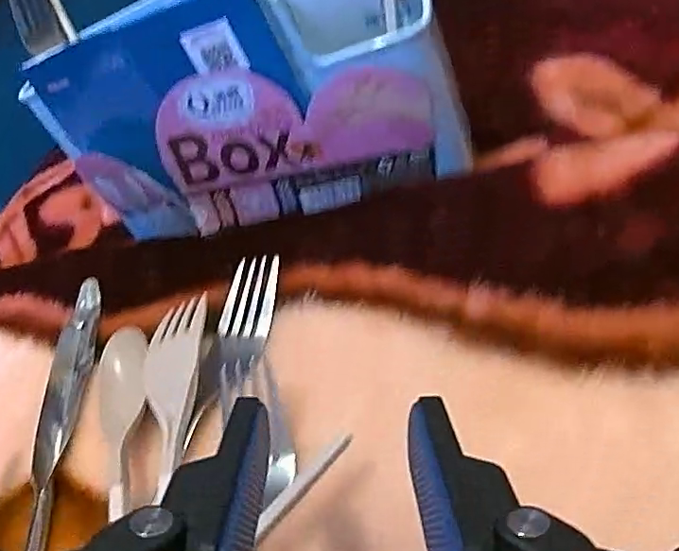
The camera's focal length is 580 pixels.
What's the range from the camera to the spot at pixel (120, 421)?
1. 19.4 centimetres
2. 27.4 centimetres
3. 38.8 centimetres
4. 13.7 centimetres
1.
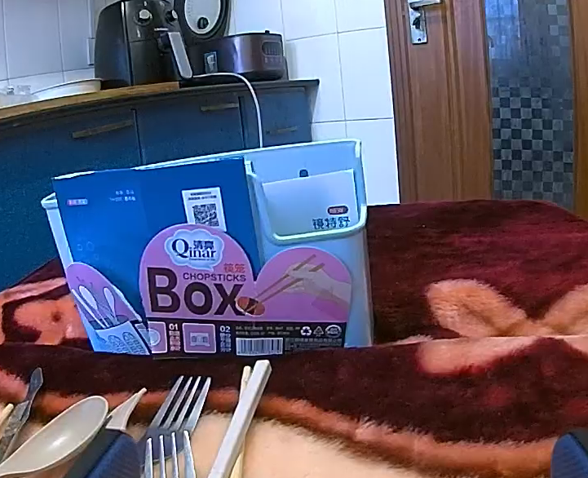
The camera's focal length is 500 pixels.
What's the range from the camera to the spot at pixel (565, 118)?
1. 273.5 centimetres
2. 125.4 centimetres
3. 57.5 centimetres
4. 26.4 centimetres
2.
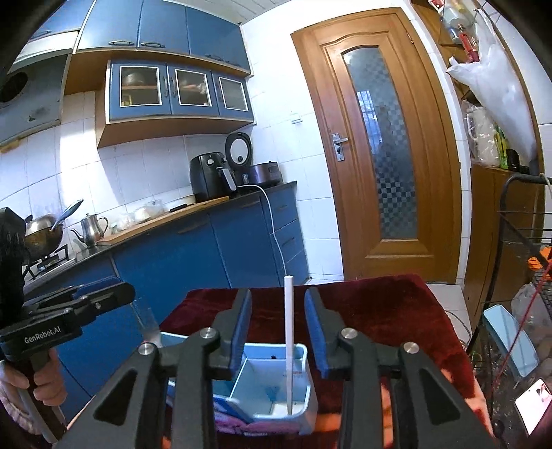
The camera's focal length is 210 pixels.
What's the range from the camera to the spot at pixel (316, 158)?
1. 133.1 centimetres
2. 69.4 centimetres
1.
